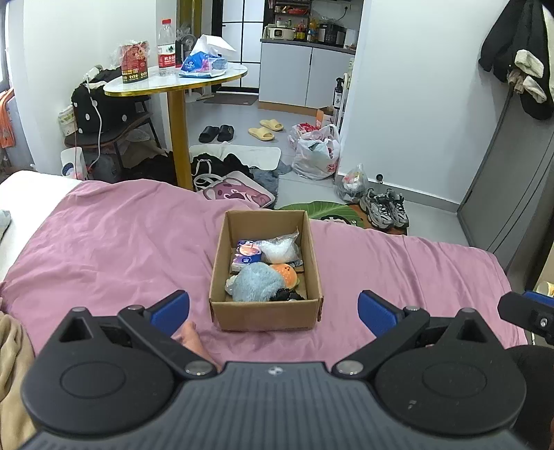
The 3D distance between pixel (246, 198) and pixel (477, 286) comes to 103 cm.
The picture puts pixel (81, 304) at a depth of 38 cm.
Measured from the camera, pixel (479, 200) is 121 cm away.
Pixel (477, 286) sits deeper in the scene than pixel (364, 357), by 40 cm.
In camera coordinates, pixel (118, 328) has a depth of 8 cm.
